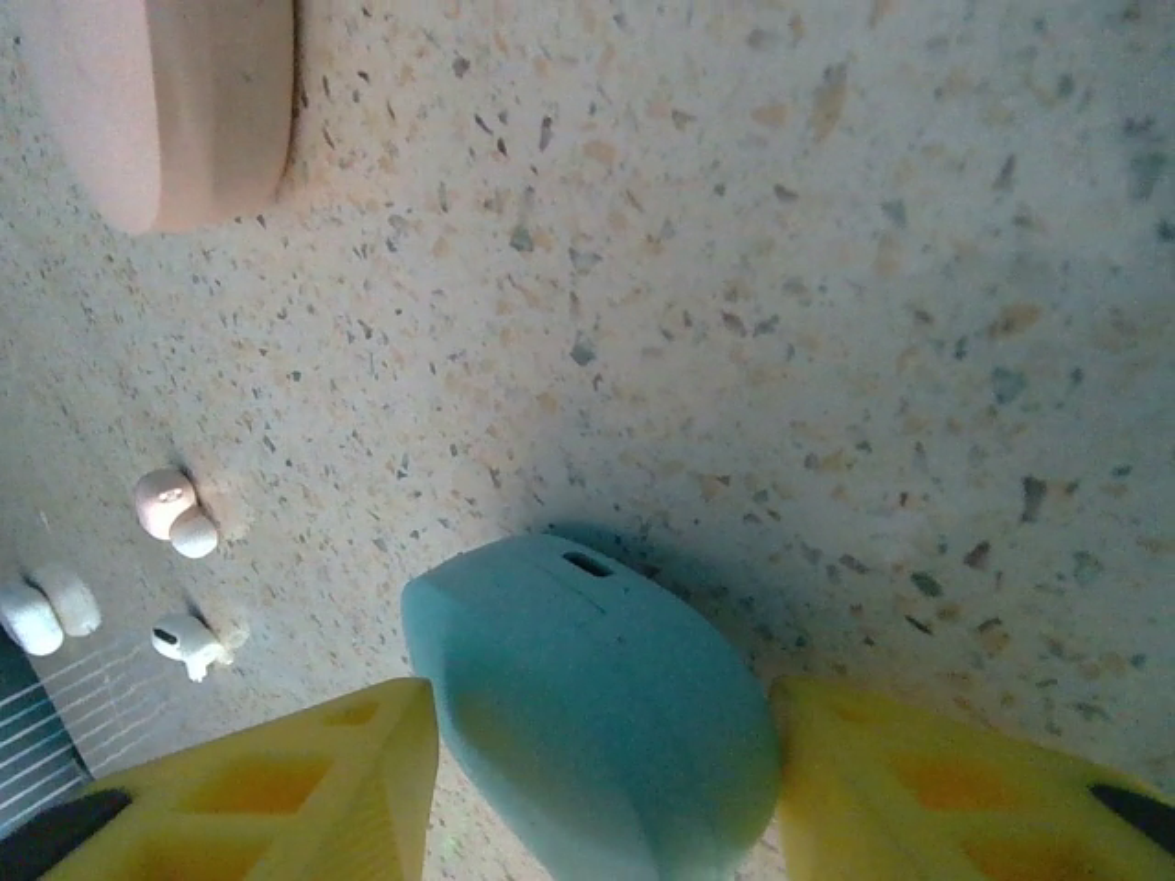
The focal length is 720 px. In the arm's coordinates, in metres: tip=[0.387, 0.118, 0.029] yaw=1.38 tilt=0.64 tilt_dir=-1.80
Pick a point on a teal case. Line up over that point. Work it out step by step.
Teal case: pixel (570, 670)
Spot straight below the gripper: (600, 714)
Gap right in the picture ≈ 0.002 m
Gap up in the picture ≈ 0.015 m
Picture right, in the arm's axes = (cos(yaw), sin(yaw)) = (cos(1.38), sin(1.38)) = (0.190, 0.982)
Picture up, in the arm's axes = (-sin(yaw), cos(yaw)) = (-0.982, 0.190)
Move = gap right · picture right + gap up · picture up = 0.002 · (0.190, 0.982) + 0.015 · (-0.982, 0.190) = (-0.014, 0.005) m
New position = tip + move = (0.387, 0.118) + (-0.014, 0.005) = (0.373, 0.123) m
Distance to move = √((-0.014)² + 0.005²) = 0.015 m
Lined up before moving (within 0.02 m)? 0.015 < 0.02, so yes
